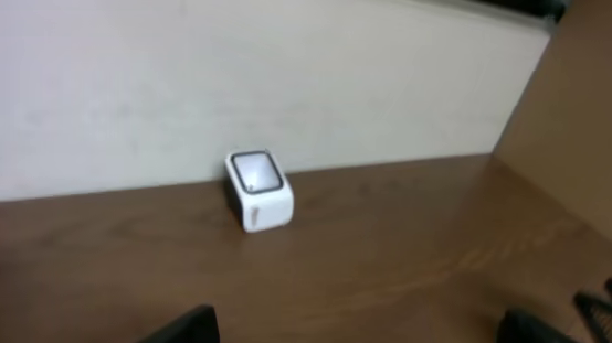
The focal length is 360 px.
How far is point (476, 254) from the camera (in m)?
0.697
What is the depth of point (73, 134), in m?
0.491
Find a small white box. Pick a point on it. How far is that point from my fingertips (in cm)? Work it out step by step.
Where the fingertips would meet: pixel (352, 326), depth ≈ 9.5 cm
Small white box: pixel (259, 181), depth ≈ 58.0 cm
Forward = object depth - fingertip depth = 58.0 - 9.5 = 48.5 cm
Right of the fingertips ≈ -15.6 cm
Down from the fingertips ≈ -6.3 cm
Straight-line distance = sqrt(forward^2 + right^2 + down^2) = sqrt(48.5^2 + (-15.6)^2 + (-6.3)^2) = 51.3 cm
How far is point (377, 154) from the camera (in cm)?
84.3
